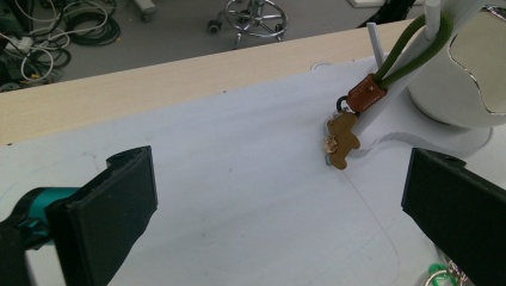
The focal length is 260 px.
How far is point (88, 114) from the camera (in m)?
0.256
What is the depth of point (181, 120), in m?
0.263
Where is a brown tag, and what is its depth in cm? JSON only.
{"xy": [365, 93], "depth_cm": 22.7}
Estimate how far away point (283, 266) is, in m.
0.209
